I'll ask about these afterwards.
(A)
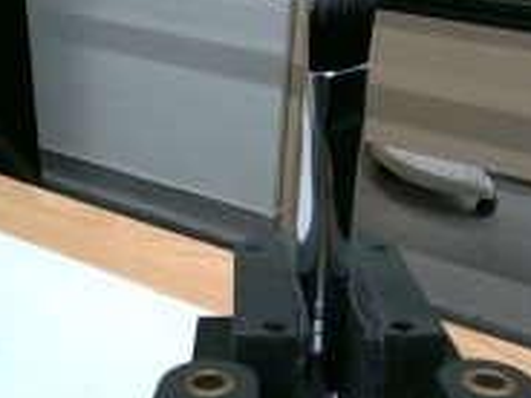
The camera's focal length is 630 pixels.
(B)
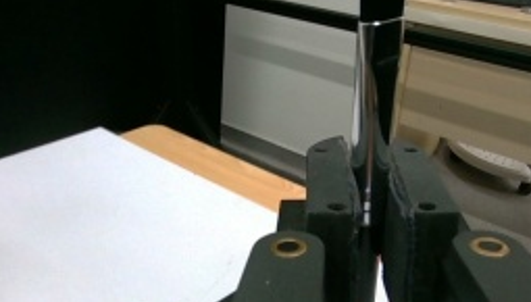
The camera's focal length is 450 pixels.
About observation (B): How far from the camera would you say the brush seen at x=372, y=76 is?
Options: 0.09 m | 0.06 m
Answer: 0.09 m
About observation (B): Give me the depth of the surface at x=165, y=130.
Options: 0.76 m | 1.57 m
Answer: 0.76 m
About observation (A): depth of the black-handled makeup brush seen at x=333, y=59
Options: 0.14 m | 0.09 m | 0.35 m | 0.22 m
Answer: 0.09 m
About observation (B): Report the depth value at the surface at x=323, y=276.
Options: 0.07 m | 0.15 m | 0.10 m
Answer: 0.07 m
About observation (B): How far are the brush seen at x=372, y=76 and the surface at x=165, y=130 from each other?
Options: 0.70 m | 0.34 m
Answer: 0.70 m
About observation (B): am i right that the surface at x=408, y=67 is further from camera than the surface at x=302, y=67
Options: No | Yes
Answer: No
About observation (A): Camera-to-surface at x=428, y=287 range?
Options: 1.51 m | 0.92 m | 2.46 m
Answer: 1.51 m
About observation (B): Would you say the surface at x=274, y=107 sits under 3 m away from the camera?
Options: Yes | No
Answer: Yes
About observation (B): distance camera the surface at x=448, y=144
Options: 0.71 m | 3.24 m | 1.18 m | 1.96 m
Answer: 1.96 m
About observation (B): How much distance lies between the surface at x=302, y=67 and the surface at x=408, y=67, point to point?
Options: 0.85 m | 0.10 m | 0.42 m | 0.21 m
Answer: 0.42 m
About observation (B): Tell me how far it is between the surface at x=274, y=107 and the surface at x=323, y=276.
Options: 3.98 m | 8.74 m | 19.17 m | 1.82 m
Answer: 1.82 m
